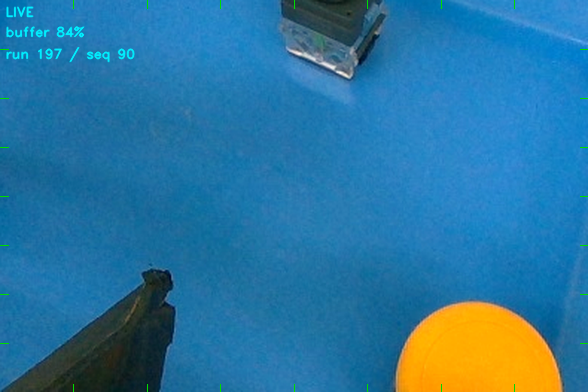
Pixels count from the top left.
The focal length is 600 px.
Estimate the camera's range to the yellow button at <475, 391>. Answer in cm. 14.0 cm.
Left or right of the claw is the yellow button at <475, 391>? Right.
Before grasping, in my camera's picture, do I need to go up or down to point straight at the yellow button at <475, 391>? Down.
